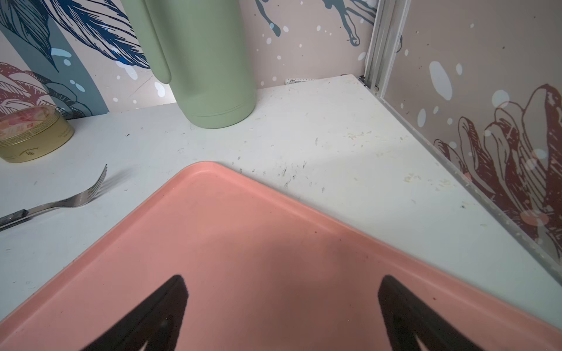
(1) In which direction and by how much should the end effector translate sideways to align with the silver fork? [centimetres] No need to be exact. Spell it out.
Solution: Twenty-six centimetres left.
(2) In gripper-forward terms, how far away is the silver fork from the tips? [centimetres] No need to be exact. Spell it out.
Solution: Fifteen centimetres.
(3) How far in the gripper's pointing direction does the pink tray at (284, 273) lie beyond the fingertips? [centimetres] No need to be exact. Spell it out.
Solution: Six centimetres.
